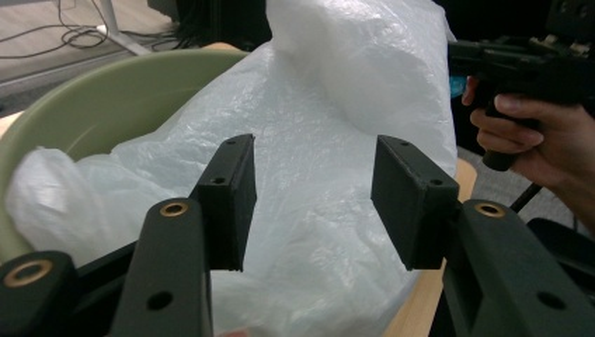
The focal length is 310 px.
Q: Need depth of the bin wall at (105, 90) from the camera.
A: about 20.4 centimetres
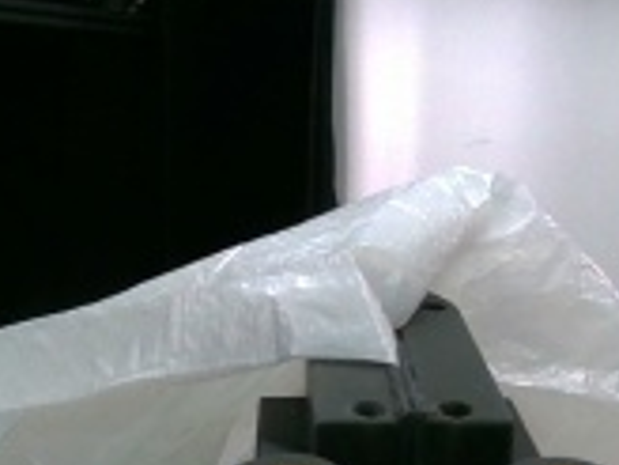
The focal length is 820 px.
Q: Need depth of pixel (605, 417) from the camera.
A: about 14.2 centimetres
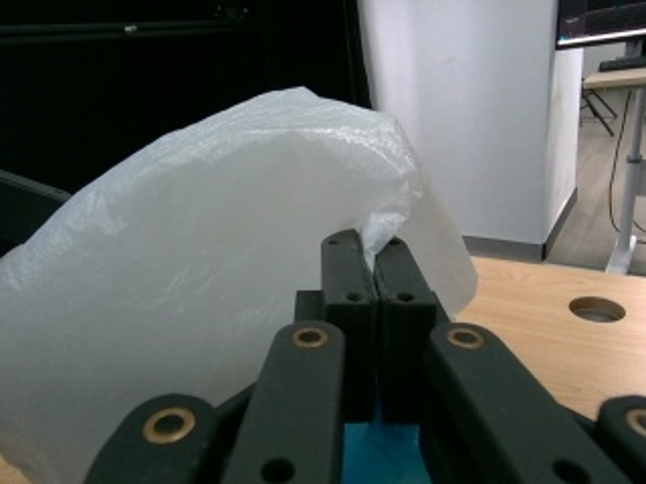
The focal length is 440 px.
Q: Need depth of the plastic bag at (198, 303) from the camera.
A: about 12.4 centimetres
